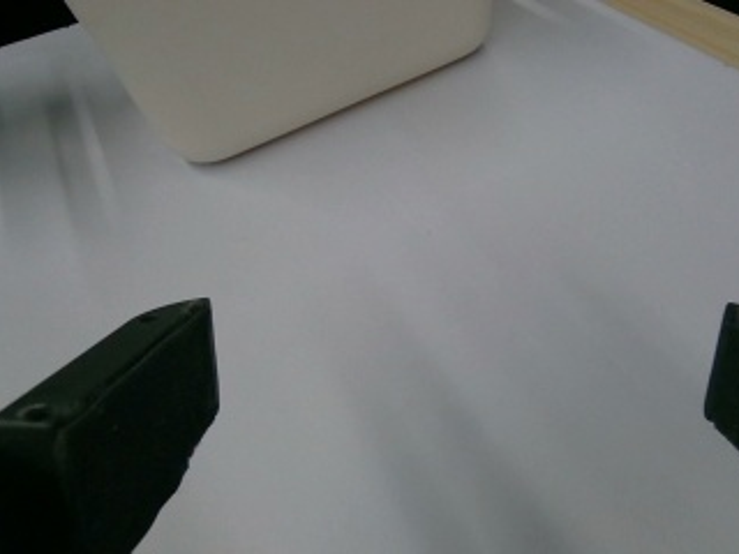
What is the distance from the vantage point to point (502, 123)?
1.034 feet

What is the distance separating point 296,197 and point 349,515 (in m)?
0.182

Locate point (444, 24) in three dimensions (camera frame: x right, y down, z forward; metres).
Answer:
(0.050, -0.166, 0.326)

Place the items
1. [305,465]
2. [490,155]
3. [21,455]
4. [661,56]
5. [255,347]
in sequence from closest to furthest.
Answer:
[21,455] < [305,465] < [255,347] < [490,155] < [661,56]

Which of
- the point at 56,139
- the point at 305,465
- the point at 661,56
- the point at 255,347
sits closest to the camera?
the point at 305,465

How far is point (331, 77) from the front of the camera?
316 mm

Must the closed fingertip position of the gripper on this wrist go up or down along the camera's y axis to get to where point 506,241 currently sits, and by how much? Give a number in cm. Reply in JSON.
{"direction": "up", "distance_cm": 2.5}

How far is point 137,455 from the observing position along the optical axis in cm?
7.0

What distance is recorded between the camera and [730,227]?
0.238 meters

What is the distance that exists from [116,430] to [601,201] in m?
0.259

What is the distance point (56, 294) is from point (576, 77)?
347 millimetres

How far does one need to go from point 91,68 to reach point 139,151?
139 millimetres

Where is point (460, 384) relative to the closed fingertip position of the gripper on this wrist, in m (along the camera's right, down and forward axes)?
(0.022, 0.040, 0.103)

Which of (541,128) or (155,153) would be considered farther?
(155,153)

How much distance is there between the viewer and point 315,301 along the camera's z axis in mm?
256

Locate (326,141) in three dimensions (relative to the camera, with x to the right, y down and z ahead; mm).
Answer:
(-27, -88, 331)

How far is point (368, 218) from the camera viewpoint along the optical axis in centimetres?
28.4

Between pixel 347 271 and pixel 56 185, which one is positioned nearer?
pixel 347 271

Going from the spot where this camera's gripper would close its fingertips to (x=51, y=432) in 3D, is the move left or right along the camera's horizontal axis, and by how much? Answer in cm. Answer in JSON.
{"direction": "left", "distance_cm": 5.3}

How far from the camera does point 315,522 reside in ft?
0.632

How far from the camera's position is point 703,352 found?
7.96 inches

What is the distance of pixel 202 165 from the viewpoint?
336mm

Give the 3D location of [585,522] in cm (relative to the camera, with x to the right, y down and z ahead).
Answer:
(7.8, 8.9, 17.4)

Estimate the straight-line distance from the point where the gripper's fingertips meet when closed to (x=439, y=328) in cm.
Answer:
12.4

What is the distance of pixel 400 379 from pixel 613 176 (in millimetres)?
168

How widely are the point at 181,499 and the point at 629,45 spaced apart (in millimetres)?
391

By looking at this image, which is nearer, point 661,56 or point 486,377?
point 486,377
